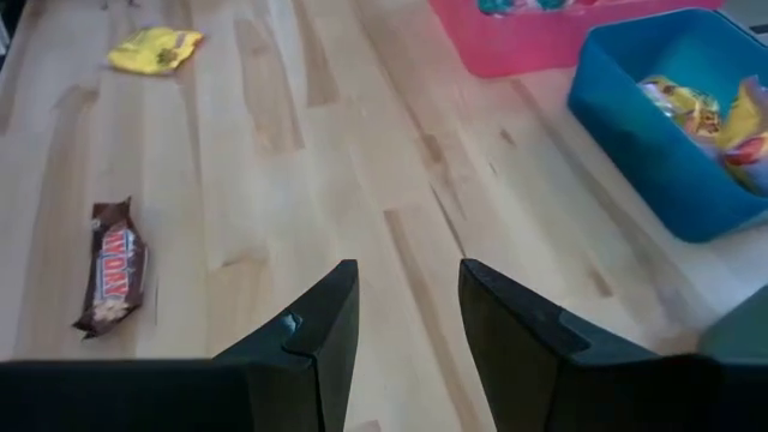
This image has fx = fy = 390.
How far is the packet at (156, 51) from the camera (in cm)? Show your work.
True size ~ 8.7 cm
Edges: (111, 51), (193, 51)
Size in the image = 193 - 111 = 82 px
Distance from the camera = focal length * true size / size in the image = 390 * 8.7 / 82 = 41.4 cm
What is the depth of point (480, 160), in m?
0.33
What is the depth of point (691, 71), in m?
0.35
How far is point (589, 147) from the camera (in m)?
0.34
